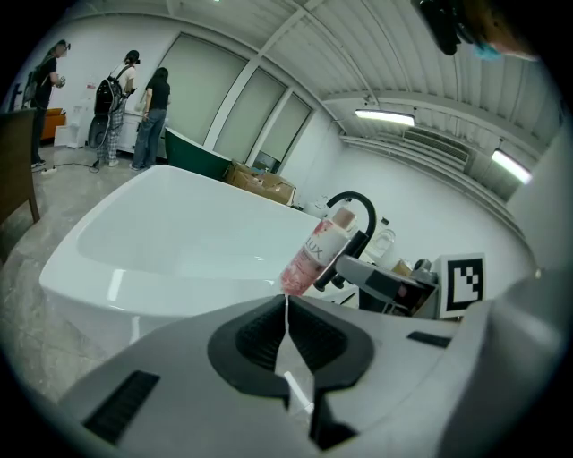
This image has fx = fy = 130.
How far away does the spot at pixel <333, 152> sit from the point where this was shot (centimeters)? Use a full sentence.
The distance between the lens and the spot at pixel <333, 152> is 368.9 centimeters.
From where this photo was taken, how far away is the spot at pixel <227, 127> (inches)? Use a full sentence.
Along the camera's viewing axis, the spot at pixel <227, 127> is 94.5 inches out.
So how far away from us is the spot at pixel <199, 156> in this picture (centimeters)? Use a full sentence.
The range from the camera to the spot at pixel <199, 156> is 184.9 centimeters.
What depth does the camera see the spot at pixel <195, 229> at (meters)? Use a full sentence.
The spot at pixel <195, 229> is at a depth of 0.722 meters.
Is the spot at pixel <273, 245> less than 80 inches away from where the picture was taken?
Yep
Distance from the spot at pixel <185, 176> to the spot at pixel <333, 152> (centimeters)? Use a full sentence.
A straight line from the spot at pixel <333, 152> to the spot at pixel <185, 176> would be 419.2 centimeters long.
